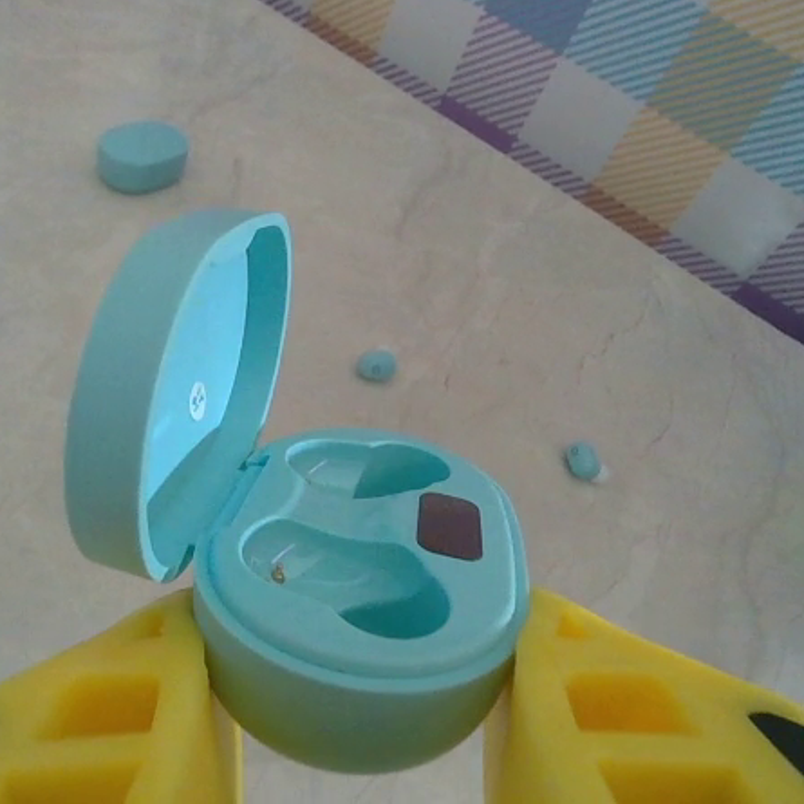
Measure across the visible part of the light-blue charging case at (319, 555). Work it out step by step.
Actual size ≈ 5.7 cm
Endpoints: (107, 291), (465, 736)
Size in pixels = sqrt((465 - 107)^2 + (736 - 291)^2) = 571 px
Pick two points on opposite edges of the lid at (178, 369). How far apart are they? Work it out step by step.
Actual size ≈ 4.3 cm
Endpoints: (128, 570), (218, 209)
Size in pixels = sqrt((218 - 128)^2 + (570 - 209)^2) = 372 px
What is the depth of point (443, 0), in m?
0.69
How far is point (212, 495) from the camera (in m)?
0.10
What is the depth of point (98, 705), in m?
0.07
